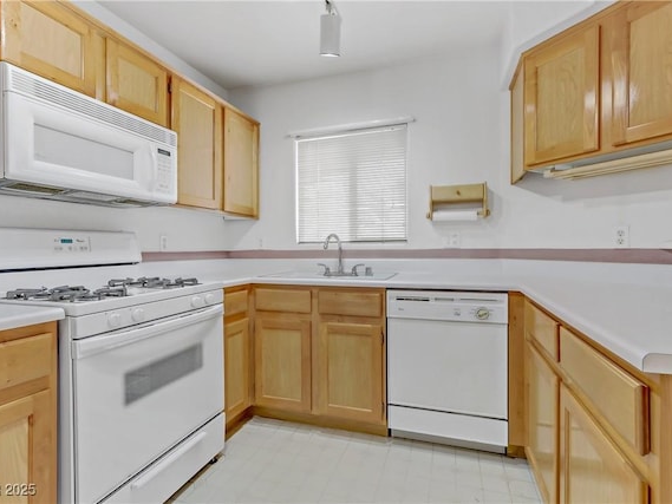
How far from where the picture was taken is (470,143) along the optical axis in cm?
247

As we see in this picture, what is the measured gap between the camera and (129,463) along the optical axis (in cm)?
140

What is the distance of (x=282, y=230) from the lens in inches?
117

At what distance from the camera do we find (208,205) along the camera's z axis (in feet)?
7.95

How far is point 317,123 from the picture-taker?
2.87 m

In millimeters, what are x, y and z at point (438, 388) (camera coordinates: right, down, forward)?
(565, 751, 1989)

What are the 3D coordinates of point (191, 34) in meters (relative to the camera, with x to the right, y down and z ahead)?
(-0.89, -1.35, 2.31)

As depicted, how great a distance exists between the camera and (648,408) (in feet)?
2.22

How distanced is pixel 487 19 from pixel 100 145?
2200mm

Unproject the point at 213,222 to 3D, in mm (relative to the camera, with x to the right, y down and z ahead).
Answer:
(-969, -234, 2933)

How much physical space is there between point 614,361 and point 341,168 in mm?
2273

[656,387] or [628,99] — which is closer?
[656,387]

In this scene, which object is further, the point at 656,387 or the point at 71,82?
the point at 71,82

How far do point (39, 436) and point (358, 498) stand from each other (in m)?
1.24

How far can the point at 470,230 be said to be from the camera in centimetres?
246

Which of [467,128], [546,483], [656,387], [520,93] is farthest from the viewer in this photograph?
[467,128]

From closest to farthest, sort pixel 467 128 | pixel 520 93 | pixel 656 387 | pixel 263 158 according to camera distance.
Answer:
pixel 656 387, pixel 520 93, pixel 467 128, pixel 263 158

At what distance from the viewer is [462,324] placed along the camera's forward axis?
1.94 meters

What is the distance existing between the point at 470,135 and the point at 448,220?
1.99 ft

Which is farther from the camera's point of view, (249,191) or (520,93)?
(249,191)

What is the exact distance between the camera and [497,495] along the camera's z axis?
162 cm

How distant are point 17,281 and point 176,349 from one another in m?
0.72

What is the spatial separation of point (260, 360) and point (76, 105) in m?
1.63
